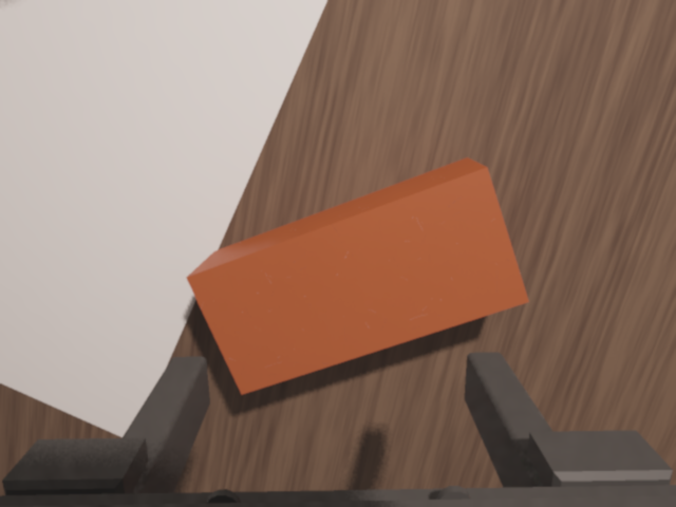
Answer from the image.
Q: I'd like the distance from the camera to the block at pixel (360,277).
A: approximately 181 mm
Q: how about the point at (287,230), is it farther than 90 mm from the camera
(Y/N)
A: Y
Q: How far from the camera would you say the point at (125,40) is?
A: approximately 199 mm
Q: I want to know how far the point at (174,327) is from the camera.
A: approximately 230 mm
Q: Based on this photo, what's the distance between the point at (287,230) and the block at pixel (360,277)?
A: approximately 36 mm
